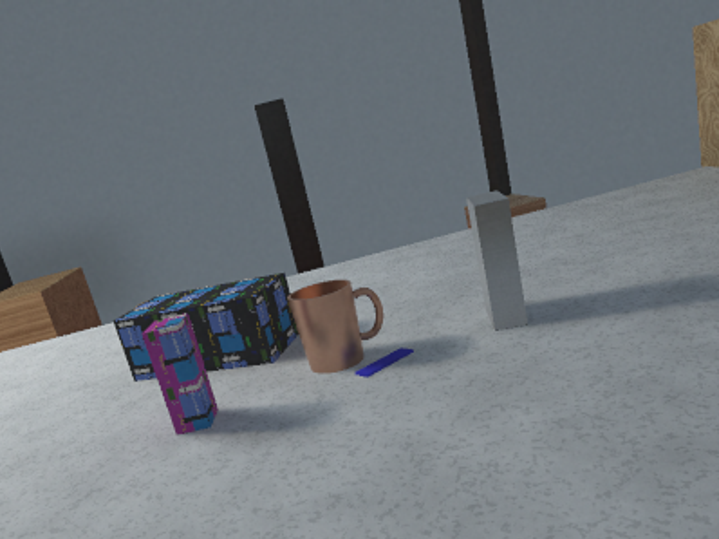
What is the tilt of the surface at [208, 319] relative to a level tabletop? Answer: 90°.
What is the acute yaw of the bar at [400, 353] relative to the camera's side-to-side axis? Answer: 41°.
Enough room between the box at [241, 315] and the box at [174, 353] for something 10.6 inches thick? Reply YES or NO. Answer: NO.
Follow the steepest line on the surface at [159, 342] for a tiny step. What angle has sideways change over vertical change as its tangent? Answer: 0°.
